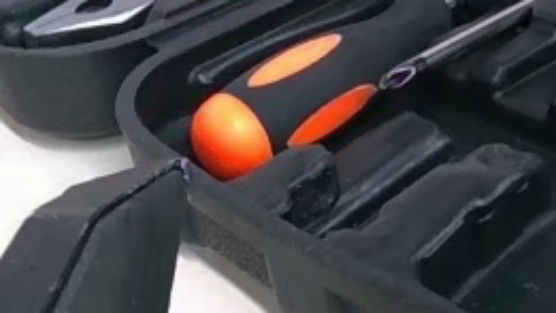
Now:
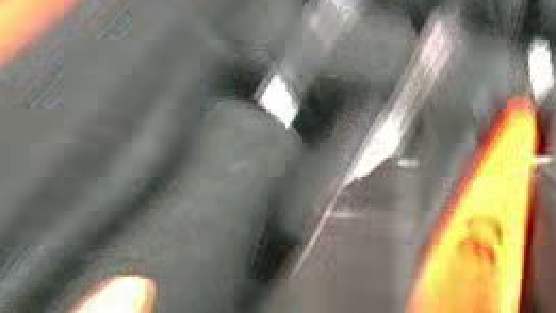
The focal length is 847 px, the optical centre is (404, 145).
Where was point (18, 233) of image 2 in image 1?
[288, 12]
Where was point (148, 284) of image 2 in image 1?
[344, 43]
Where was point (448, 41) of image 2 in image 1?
out of view
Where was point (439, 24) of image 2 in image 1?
out of view
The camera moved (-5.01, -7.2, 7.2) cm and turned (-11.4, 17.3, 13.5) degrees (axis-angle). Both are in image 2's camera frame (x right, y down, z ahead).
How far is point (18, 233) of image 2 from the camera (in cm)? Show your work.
In image 1: (288, 12)
Lens distortion: small
Corrected for the turn = (288, 12) rotated by (11.4, -17.3, -13.5) degrees = (-61, -122)
Shift in y = -122 - 233 = -355 px
Pixels from centre = -122 - 145 = -267 px
Depth = (focal length · move down - pixels from centre · move ahead) / shift = (847 · (-7.2) - (-267) · 7.2) / (-355) = (-6098.4 - (-1922.4)) / (-355) = -4176 / (-355) = 11.8 cm
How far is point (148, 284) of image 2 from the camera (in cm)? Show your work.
In image 1: (344, 43)
Lens distortion: small
Corrected for the turn = (344, 43) rotated by (11.4, -17.3, -13.5) degrees = (18, -97)
Shift in y = -97 - 284 = -381 px
Pixels from centre = -97 - 145 = -242 px
Depth = (focal length · move down - pixels from centre · move ahead) / shift = (847 · (-7.2) - (-242) · 7.2) / (-381) = (-6098.4 - (-1742.4)) / (-381) = -4356 / (-381) = 11.4 cm
